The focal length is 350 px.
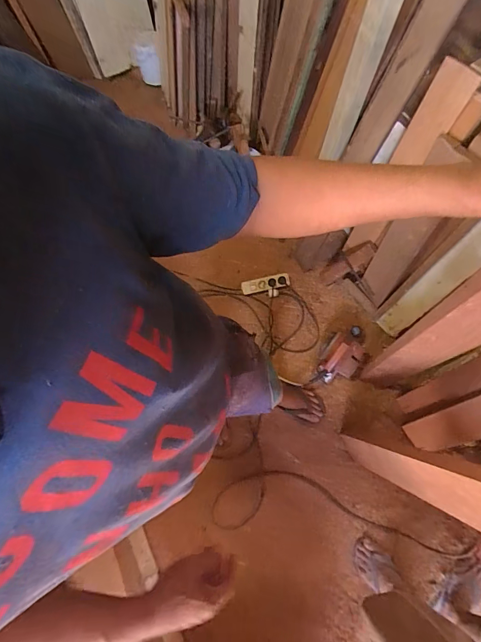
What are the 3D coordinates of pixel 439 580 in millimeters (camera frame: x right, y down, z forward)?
(626, 800, 1145)

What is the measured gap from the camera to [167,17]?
1425mm

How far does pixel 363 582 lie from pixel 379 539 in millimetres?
136

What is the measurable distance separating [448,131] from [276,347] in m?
0.955

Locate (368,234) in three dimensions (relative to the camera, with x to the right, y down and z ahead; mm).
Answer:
(490, -335, 1281)

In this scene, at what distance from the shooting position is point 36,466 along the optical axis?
0.227 metres

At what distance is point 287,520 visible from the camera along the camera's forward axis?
4.307 feet

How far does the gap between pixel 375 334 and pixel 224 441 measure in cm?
73.7

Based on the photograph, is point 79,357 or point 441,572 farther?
point 441,572

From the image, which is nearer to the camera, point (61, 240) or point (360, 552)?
point (61, 240)

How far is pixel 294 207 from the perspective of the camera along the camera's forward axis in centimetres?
36.7

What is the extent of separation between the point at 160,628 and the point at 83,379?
16.67 inches

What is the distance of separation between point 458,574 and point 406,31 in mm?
1563

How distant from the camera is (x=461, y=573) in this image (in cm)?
112.5

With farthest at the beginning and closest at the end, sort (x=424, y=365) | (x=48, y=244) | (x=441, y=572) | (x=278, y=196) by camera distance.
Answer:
(x=441, y=572), (x=424, y=365), (x=278, y=196), (x=48, y=244)

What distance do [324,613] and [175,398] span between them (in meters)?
1.274

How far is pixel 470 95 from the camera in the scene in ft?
2.403

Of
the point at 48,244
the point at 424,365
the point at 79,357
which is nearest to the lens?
the point at 48,244

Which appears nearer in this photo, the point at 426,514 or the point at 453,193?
the point at 453,193

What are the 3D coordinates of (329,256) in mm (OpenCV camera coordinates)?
(389, -289, 1477)

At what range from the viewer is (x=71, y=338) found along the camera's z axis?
0.224 meters

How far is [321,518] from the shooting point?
1295mm

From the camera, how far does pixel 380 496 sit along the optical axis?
4.089 feet
